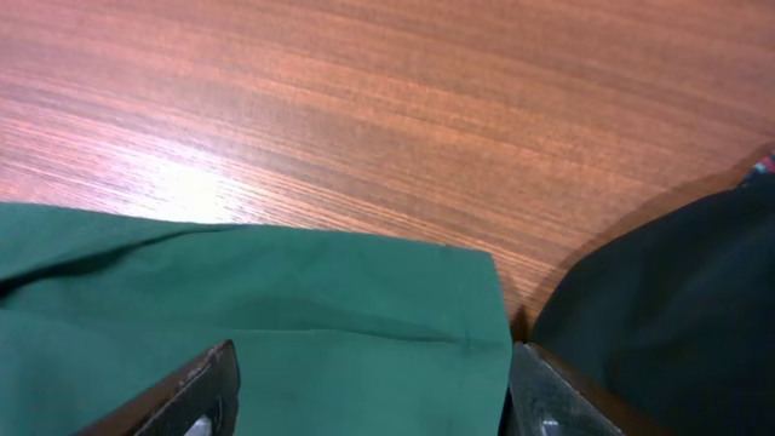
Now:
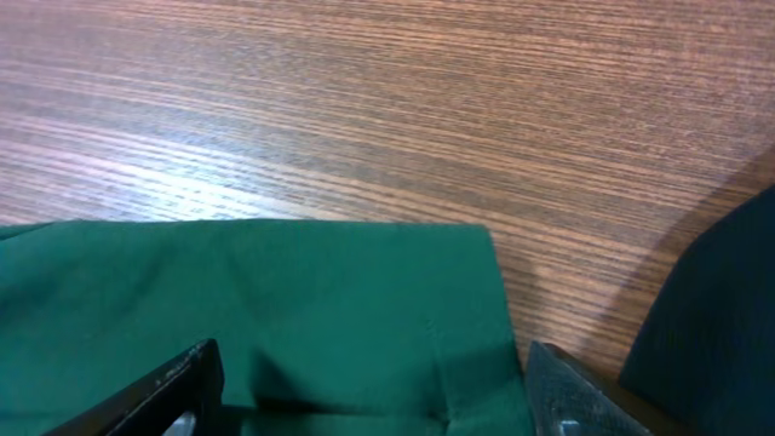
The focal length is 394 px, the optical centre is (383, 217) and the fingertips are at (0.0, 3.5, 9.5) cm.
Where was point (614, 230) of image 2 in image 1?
[539, 255]
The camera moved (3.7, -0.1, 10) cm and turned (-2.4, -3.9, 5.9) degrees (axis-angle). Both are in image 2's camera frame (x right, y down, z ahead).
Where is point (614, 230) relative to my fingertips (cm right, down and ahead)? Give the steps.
Match in image 1: (539, 255)
Lens distortion: small
Corrected for the turn = (539, 255) rotated by (2.4, 3.9, -5.9) degrees = (573, 221)
Parallax in x = 573 - 614 = -41 px
Pixels from centre = 573 - 383 = 190 px
Depth = (focal length * move right - pixels from centre * move ahead) / parallax = (394 * 3.7 - 190 * 10) / (-41) = (1457.8 - 1900) / (-41) = -442.2 / (-41) = 10.8 cm
Right of the camera = (x - centre x) * depth / focal length = (614 - 383) * 10.8 / 394 = 6.3 cm
Down from the camera = (y - centre y) * depth / focal length = (230 - 217) * 10.8 / 394 = 0.4 cm
From the fingertips = (right, down, depth) - fingertips = (6.3, 0.4, 10.8) - (0.0, 3.5, 9.5) = (6.3, -3.1, 1.3) cm
Would the fingertips close on that exact spot? no
